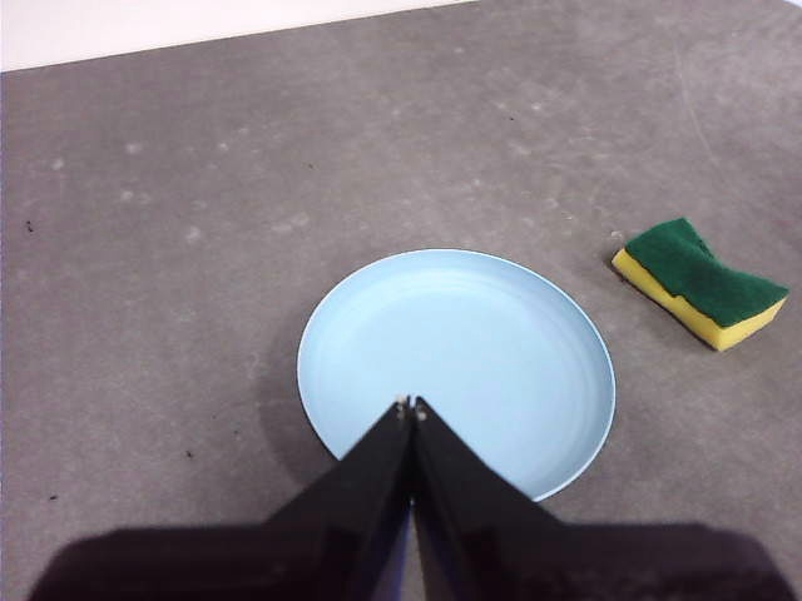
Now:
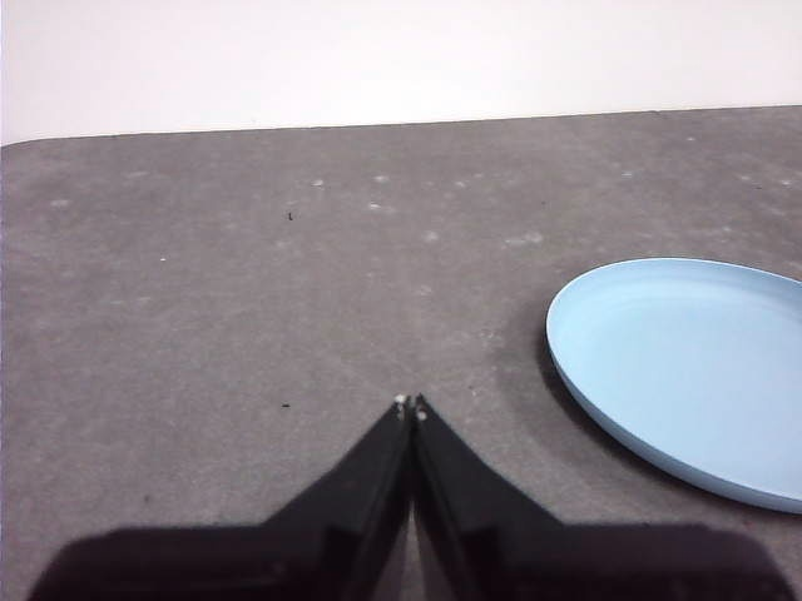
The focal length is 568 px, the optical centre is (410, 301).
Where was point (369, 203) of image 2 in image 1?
[120, 191]
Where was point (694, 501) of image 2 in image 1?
hidden
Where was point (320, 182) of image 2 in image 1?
[60, 163]
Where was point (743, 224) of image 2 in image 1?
[492, 173]
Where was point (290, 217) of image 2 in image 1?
[28, 227]
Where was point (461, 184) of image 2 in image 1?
[225, 147]
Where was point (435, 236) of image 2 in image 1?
[198, 232]
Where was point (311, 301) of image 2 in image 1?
[66, 353]
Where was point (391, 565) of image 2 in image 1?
on the gripper
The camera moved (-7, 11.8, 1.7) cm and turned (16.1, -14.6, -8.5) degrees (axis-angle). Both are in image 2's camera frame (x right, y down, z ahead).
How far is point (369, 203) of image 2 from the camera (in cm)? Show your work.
In image 1: (120, 191)
Lens distortion: small
Without the rotation = (120, 191) rotated by (-16.1, 14.6, 8.5) degrees = (295, 328)
Shift in y = 328 - 203 = 125 px
Pixels from centre = 328 - 301 = 27 px
Depth = (focal length × move down - pixels from centre × move ahead) / shift = (568 × 11.8 - 27 × 1.7) / 125 = (6702.4 - 45.9) / 125 = 6656.5 / 125 = 53.3 cm
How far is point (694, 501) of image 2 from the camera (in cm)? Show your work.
In image 1: hidden, so can't triangulate
Depth by eye ≈ 25.4 cm
